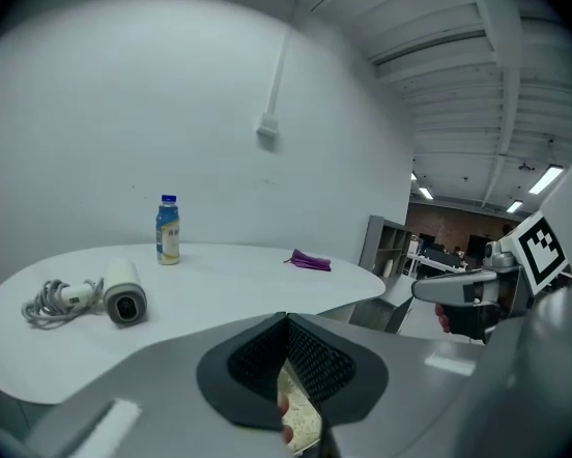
Checking the spot at (x=294, y=130) against the spot at (x=219, y=298), the one with less depth is the spot at (x=219, y=298).
The depth of the spot at (x=330, y=217) is 1033 mm.
The camera depth at the spot at (x=241, y=203) is 728 mm.
The spot at (x=166, y=112) is at a depth of 460 mm.
The spot at (x=219, y=298) lies at a distance from the spot at (x=330, y=217) of about 881 mm.
From where the picture was taken, the spot at (x=290, y=303) is about 344 mm away.
The spot at (x=246, y=212) lies at roughly 747 mm from the camera.
The spot at (x=246, y=212) and the spot at (x=294, y=130) are 527 mm apart.
